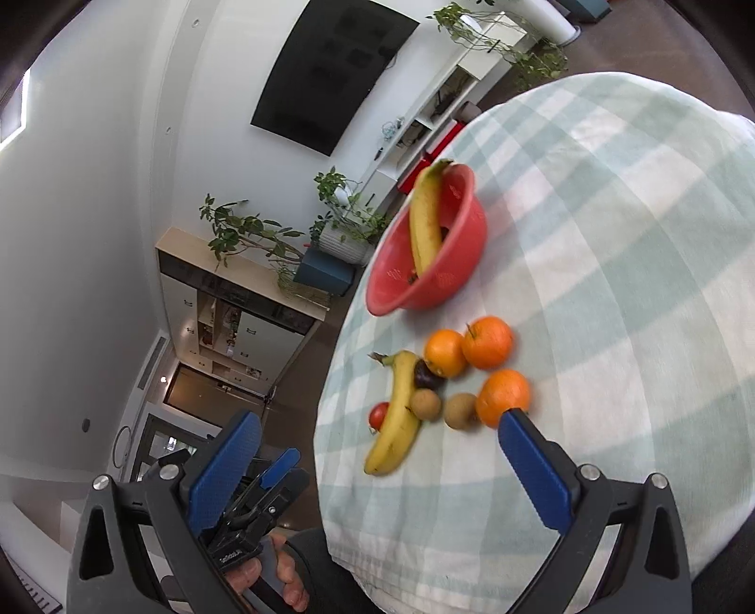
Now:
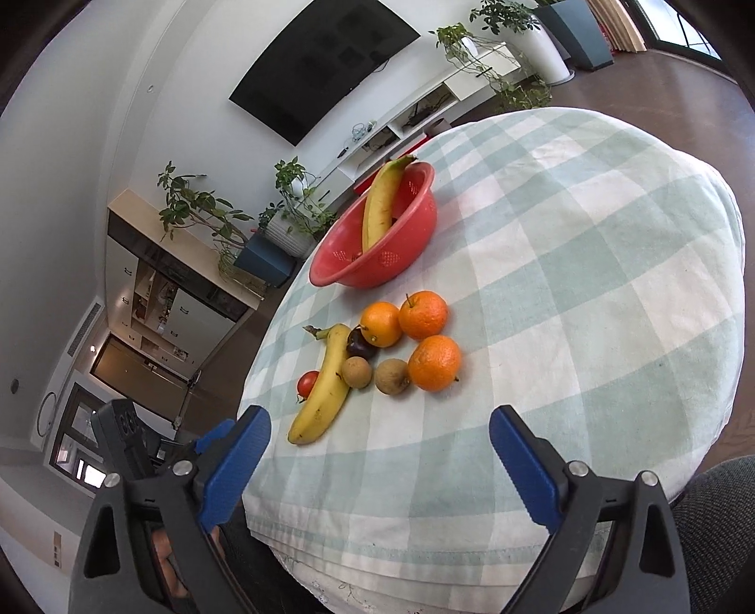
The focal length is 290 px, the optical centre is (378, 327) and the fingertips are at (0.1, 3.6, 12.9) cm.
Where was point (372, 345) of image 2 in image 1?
[439, 376]
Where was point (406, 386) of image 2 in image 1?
[476, 422]
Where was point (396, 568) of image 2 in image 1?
[466, 601]
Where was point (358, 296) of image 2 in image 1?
[419, 316]
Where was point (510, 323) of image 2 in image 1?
[578, 348]
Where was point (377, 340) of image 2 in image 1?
[443, 372]
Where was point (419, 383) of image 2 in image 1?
[486, 421]
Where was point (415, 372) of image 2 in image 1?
[481, 411]
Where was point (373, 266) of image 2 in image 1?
[430, 289]
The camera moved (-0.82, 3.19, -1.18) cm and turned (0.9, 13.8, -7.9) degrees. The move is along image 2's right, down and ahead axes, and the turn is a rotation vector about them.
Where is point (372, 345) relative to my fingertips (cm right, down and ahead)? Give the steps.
Same point in image 1: (439, 376)
Lens distortion: small
Without the rotation = (439, 376) rotated by (-0.9, -13.8, 7.9) degrees = (361, 383)
Disparity in y = 383 - 345 = 38 px
Pixels from centre = 383 - 327 = 56 px
Depth = (focal length × move down - pixels from centre × move ahead) / disparity = (290 × 3.19 - 56 × (-1.18)) / 38 = (925.1 - (-66.08)) / 38 = 991.18 / 38 = 26.1 cm
Right of the camera = (x - centre x) × depth / focal length = (372 - 378) × 26.1 / 290 = -0.5 cm
Down from the camera = (y - centre y) × depth / focal length = (345 - 327) × 26.1 / 290 = 1.6 cm
From the fingertips = (right, down, depth) - fingertips = (-0.5, 1.6, 26.1) - (0.1, 3.6, 12.9) = (-0.6, -2.0, 13.2) cm
Would the fingertips close on that exact spot? no
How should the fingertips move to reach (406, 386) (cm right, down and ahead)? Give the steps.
Same point in image 1: (476, 422)
Lens distortion: too large to triangulate
Depth ≈ 21.8 cm
Right of the camera = (x - centre x) × depth / focal length = (406 - 378) × 21.8 / 290 = 2.1 cm
Down from the camera = (y - centre y) × depth / focal length = (386 - 327) × 21.8 / 290 = 4.4 cm
From the fingertips = (right, down, depth) - fingertips = (2.1, 4.4, 21.8) - (0.1, 3.6, 12.9) = (2.0, 0.8, 8.9) cm
Would the fingertips close on that exact spot? no
